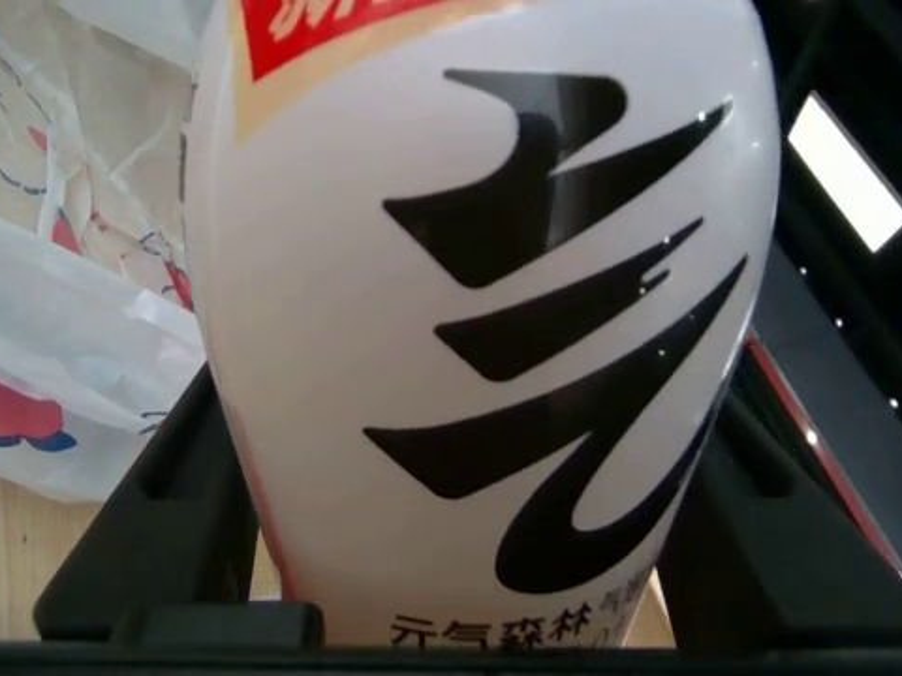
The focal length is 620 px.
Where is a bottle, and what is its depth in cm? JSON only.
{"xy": [483, 166], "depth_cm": 5.4}
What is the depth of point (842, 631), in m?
0.062
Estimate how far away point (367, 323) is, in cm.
6.1
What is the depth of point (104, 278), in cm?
18.2
